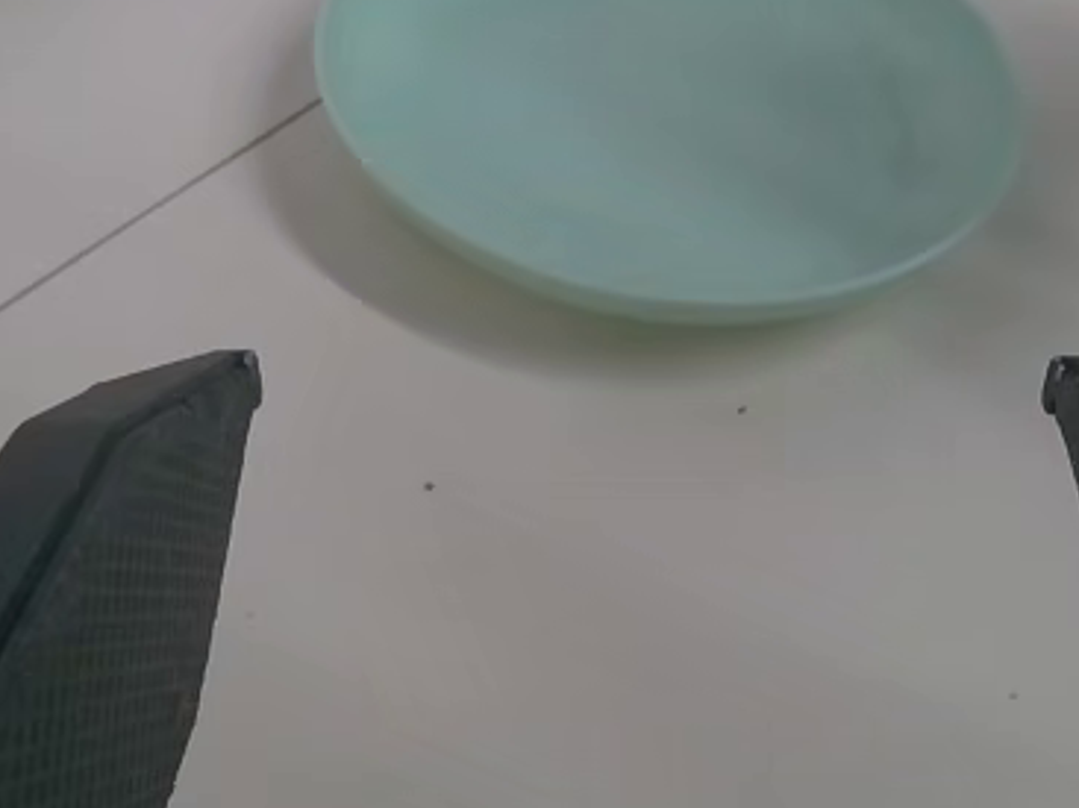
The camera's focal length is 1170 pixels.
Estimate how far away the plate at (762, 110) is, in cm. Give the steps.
Physical size: about 18.7 cm
Edges: (315, 50), (1023, 146)
Apparent size = sqrt((1023 - 315)^2 + (146 - 50)^2) = 714 px
Distance from the camera = focal length * physical size / apparent size = 1170 * 18.7 / 714 = 30.6 cm
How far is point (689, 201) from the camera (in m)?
0.302
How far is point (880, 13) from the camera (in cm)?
35.9
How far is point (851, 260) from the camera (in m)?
0.290
